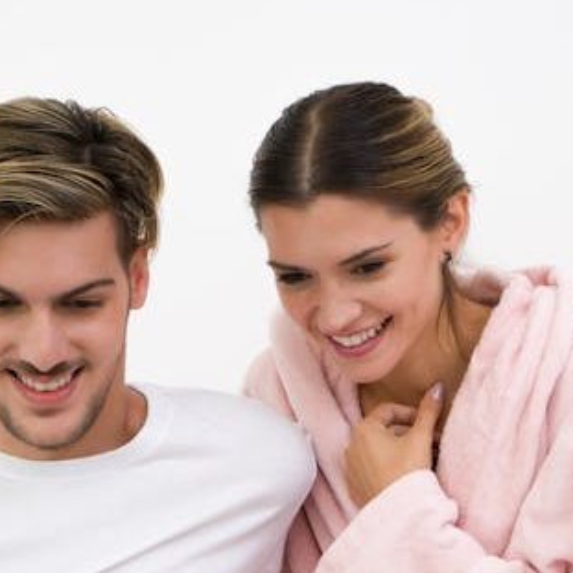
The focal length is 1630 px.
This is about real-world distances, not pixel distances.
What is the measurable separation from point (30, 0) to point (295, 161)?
139cm

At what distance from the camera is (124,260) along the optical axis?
5.88ft

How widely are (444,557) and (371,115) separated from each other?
494 millimetres

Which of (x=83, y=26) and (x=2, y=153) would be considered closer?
(x=2, y=153)

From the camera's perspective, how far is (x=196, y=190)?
9.74ft

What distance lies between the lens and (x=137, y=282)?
1.85 metres

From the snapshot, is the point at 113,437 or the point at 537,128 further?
the point at 537,128

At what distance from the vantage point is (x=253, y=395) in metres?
2.08

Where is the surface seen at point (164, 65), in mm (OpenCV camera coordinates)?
(-224, -404, 3026)

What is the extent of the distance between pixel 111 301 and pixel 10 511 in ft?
0.84

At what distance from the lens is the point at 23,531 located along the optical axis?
1.74 meters

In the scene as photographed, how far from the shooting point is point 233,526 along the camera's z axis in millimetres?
1829

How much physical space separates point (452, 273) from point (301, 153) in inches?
10.6

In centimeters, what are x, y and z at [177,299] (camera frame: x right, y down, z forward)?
(-20, 2, 300)

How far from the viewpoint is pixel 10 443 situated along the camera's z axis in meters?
1.78

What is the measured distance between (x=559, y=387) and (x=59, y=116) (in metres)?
0.63

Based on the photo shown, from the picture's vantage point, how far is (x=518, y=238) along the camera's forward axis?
2995 millimetres

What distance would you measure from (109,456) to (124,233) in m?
0.25

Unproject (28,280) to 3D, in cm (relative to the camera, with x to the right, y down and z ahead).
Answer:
(-27, -1, 170)

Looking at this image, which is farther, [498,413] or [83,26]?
[83,26]

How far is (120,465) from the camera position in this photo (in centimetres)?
180
